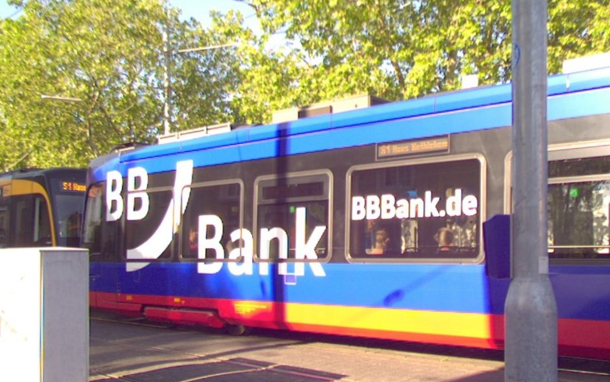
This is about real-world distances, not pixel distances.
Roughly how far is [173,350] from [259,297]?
4.73 ft

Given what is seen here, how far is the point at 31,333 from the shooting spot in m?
4.77

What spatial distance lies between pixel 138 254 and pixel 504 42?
10.4 metres

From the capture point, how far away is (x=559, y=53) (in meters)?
1.87

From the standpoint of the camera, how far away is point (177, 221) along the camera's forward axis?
35.9 feet

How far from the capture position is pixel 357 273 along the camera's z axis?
27.8 ft

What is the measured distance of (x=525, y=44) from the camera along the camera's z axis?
6.44ft

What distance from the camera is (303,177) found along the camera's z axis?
9243 millimetres

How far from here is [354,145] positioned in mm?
8683

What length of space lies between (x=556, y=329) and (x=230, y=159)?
566 centimetres

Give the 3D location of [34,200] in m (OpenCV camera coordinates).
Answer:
(-6.22, 0.24, 15.49)

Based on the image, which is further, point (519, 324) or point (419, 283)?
point (419, 283)

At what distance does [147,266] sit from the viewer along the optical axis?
11499 mm

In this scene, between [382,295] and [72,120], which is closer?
[382,295]

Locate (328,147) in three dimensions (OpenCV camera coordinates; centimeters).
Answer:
(34, -58, 905)

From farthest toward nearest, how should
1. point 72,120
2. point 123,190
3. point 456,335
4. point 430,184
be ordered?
point 72,120
point 123,190
point 430,184
point 456,335

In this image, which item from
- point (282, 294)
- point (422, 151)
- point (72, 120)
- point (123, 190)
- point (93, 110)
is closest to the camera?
point (422, 151)

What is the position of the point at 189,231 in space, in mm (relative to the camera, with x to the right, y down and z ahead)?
(-1877, 648, 10738)

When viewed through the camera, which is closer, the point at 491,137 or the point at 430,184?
the point at 491,137

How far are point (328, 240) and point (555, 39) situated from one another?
711cm

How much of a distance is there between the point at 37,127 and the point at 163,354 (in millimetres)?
21271

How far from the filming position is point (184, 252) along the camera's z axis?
11.5 metres

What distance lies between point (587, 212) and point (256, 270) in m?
4.76
